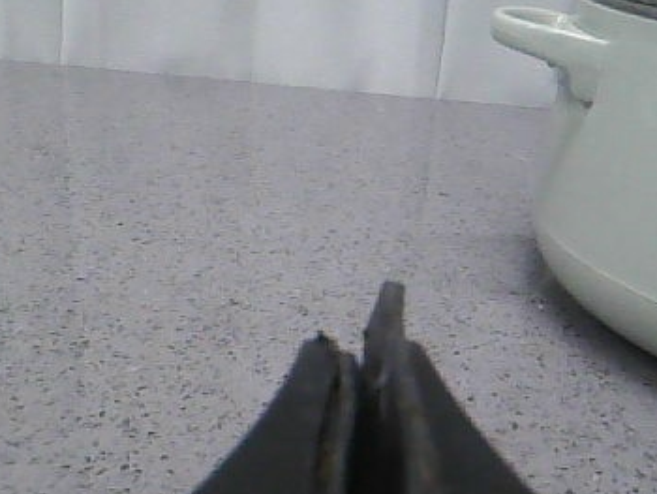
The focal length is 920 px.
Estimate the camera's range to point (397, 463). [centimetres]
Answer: 9.6 cm
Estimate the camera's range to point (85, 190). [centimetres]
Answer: 50.0 cm
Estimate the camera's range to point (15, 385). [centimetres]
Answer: 31.4 cm
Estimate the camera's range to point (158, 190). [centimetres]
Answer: 50.8 cm
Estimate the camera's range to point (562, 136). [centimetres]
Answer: 36.9 cm
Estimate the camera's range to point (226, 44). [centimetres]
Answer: 77.0 cm
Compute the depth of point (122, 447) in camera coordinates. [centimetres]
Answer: 28.6 cm
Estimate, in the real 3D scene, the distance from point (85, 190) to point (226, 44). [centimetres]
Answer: 30.7 cm
